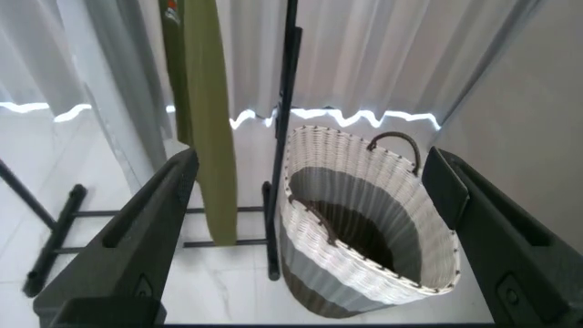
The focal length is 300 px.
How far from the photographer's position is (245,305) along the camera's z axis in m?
0.942

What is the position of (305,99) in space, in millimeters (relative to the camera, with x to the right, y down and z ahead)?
(96, -360, 1645)

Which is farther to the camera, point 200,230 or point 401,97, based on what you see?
point 401,97

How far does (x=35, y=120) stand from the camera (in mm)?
1392

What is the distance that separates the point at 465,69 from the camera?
1.532m

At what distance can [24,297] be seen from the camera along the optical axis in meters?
0.879

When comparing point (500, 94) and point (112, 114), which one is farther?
point (500, 94)

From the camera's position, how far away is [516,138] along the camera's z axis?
3.736ft

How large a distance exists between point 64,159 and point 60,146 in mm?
96

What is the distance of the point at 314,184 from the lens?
1.004m

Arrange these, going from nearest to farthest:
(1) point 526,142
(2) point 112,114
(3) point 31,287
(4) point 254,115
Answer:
(2) point 112,114, (3) point 31,287, (1) point 526,142, (4) point 254,115

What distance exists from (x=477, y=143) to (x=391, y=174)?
0.733 metres

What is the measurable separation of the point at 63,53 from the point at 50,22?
0.452 ft

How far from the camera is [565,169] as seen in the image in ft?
3.188

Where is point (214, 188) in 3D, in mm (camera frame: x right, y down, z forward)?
(-147, 47, 589)

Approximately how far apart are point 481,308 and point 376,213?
52.8 centimetres

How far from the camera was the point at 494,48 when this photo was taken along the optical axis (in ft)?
4.478

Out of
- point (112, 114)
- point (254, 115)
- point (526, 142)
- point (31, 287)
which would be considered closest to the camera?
point (112, 114)

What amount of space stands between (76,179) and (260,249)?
0.807 m

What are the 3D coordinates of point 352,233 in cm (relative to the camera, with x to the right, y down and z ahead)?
(22.1, 23.7, 100.8)

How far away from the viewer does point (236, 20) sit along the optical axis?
1253mm

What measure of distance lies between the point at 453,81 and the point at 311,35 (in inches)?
33.14
